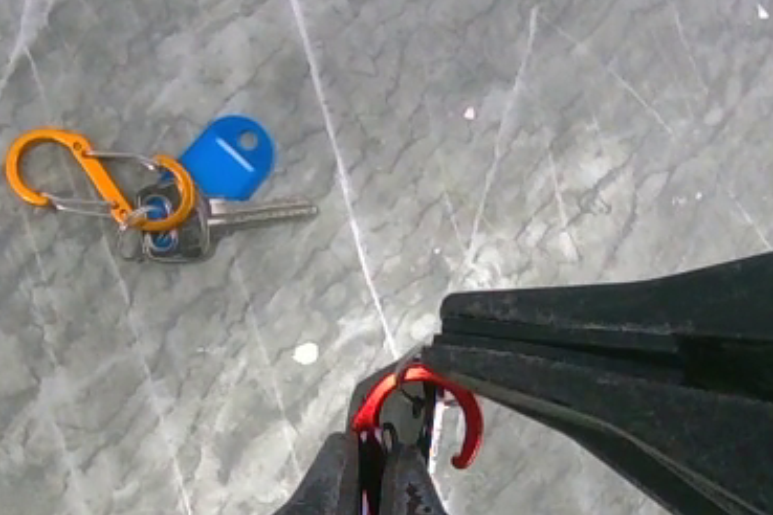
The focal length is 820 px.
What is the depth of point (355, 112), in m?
0.262
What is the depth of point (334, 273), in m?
0.261
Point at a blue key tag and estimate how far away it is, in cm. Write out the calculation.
Position in the image: (229, 162)
Opposite edges: (202, 191), (261, 125)
Size in pixels = √((261 - 202)² + (191 - 125)²) = 89 px
Actual size ≈ 2.7 cm
Depth = focal length · actual size / size in pixels = 820 · 2.7 / 89 = 24.9 cm
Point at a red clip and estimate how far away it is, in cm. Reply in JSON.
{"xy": [413, 375], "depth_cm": 14.7}
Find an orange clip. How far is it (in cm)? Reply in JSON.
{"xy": [130, 218], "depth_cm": 23.0}
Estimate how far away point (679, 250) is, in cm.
30.5
